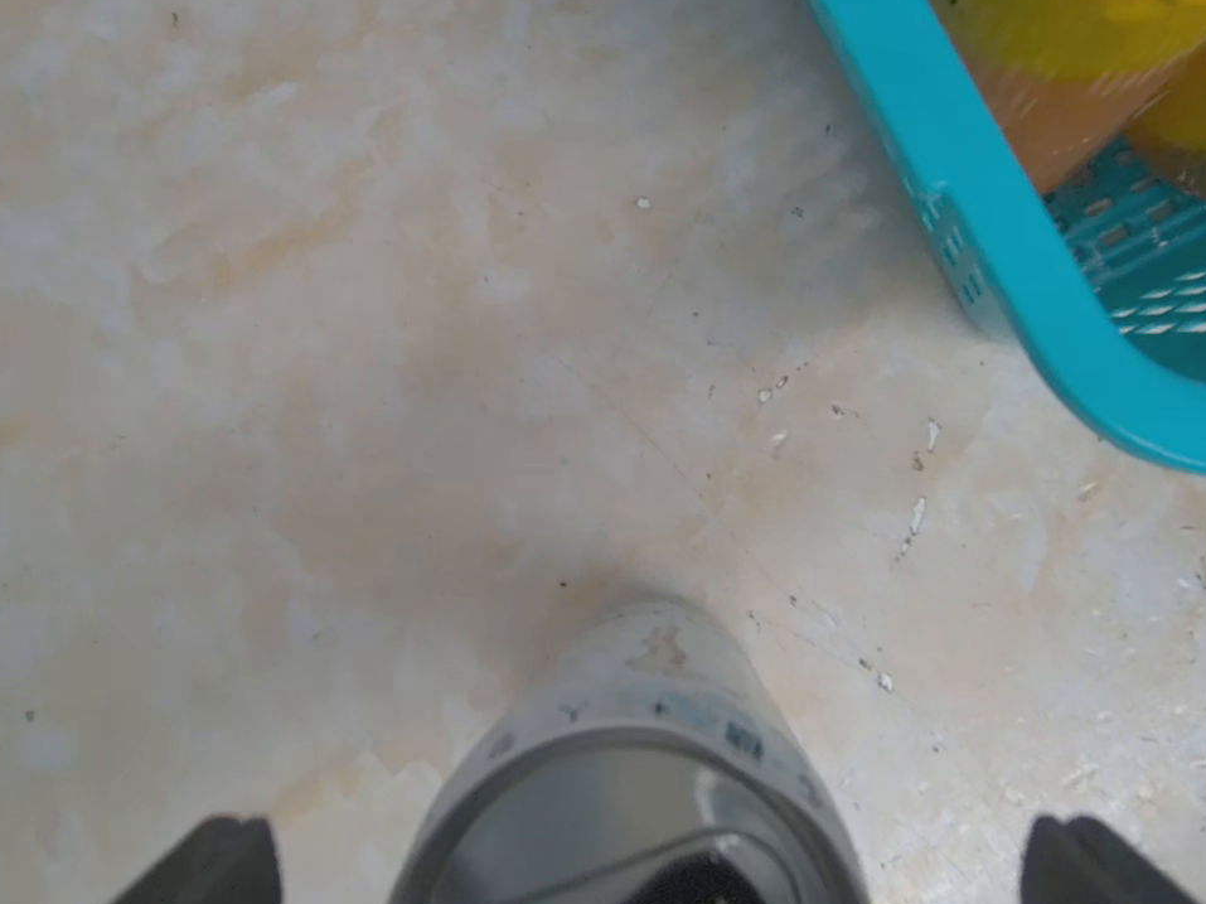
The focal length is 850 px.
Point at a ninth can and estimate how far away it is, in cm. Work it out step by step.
Pixel: (629, 870)
Edge pixels: (419, 835), (846, 835)
Size in pixels = 846 - 419 = 427 px
Real size ≈ 4.6 cm
Distance = focal length · real size / size in pixels = 850 · 4.6 / 427 = 9.2 cm
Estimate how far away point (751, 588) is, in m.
0.23
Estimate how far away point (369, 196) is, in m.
0.25
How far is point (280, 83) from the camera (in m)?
0.26
